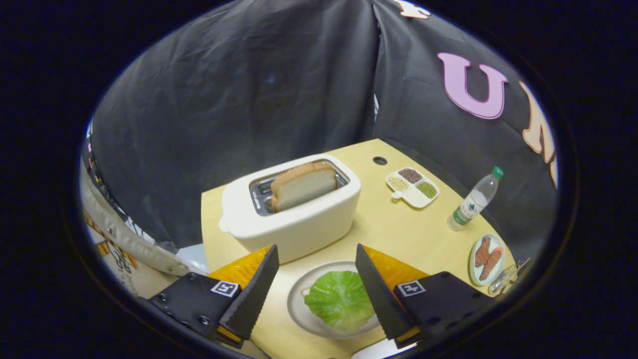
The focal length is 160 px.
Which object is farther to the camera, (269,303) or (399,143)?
(399,143)

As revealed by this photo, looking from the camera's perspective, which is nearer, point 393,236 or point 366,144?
point 393,236

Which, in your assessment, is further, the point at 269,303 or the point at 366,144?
the point at 366,144

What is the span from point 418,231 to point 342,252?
0.650ft

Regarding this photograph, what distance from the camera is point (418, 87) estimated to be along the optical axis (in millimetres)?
430

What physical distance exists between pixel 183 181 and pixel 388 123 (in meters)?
1.04

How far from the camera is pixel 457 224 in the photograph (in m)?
0.31

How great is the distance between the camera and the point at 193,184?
0.63 meters

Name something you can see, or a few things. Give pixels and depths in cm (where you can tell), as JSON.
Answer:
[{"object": "pale plate", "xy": [299, 304], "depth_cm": 20.6}, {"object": "small plate", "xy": [487, 259]}, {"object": "water bottle", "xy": [473, 202]}, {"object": "yellow table", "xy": [399, 229], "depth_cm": 34.6}, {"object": "leafy greens", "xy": [340, 300], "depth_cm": 20.8}, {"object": "white toaster", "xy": [294, 214], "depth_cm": 19.4}]

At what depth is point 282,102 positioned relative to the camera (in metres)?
0.58

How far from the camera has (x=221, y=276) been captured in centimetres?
7.3

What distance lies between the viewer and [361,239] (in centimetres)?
33.4

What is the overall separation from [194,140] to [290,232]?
0.66 meters

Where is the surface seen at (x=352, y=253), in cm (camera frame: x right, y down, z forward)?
(6.0, 16.1, 31.0)

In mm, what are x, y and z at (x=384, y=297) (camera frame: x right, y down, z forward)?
(33, 70, 64)

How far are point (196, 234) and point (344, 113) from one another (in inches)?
50.40

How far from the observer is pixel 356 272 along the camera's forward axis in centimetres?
25.3

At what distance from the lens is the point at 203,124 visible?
19.01 inches
